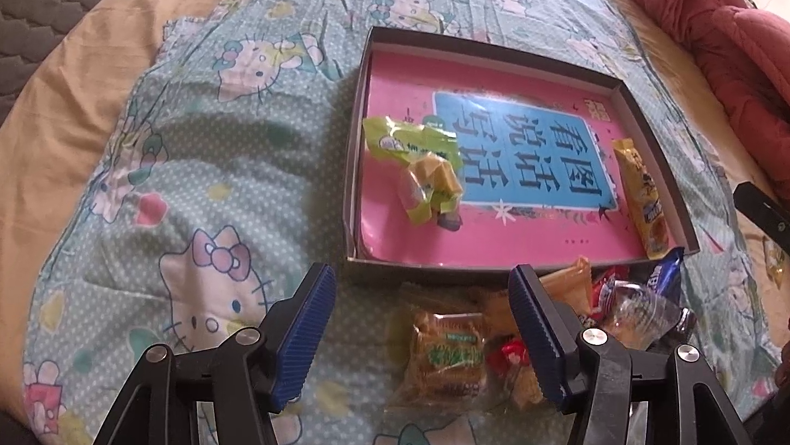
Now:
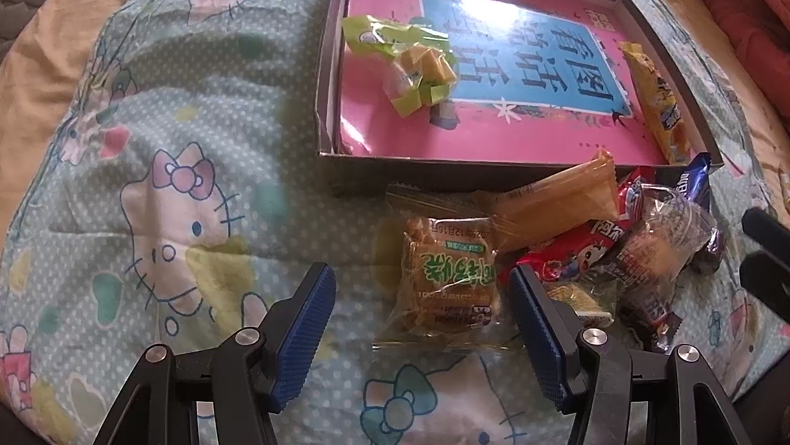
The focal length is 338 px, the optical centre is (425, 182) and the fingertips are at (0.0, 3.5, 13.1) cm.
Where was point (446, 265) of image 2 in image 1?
[445, 352]
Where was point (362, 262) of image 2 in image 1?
[377, 343]
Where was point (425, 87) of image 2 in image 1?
[435, 198]
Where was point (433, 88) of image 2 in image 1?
[443, 201]
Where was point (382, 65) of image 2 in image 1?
[398, 170]
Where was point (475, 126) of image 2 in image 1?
[475, 228]
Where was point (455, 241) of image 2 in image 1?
[454, 333]
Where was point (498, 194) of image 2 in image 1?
[490, 293]
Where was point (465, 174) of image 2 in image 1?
[465, 276]
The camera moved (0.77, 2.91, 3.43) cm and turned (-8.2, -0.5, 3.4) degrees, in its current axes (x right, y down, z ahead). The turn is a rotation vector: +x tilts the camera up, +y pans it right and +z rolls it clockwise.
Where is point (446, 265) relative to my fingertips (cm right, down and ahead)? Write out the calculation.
In image 1: (445, 352)
Lens distortion: too large to triangulate
Depth by eye ≈ 13.2 cm
Right of the camera = (x − centre x) × depth ÷ focal length = (446 − 425) × 13.2 ÷ 338 = 0.8 cm
Down from the camera = (y − centre y) × depth ÷ focal length = (265 − 182) × 13.2 ÷ 338 = 3.2 cm
From the fingertips = (right, down, depth) − fingertips = (0.8, 3.2, 13.2) − (0.0, 3.5, 13.1) = (0.8, -0.3, 0.1) cm
Is that point where the fingertips would close? yes
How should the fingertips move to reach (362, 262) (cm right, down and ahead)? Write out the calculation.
In image 1: (377, 343)
Lens distortion: too large to triangulate
Depth by eye ≈ 15.0 cm
Right of the camera ≈ -2.9 cm
Down from the camera ≈ 3.7 cm
From the fingertips = (right, down, depth) − fingertips = (-2.9, 3.7, 15.0) − (0.0, 3.5, 13.1) = (-2.9, 0.2, 1.9) cm
Is that point where the fingertips would close? no
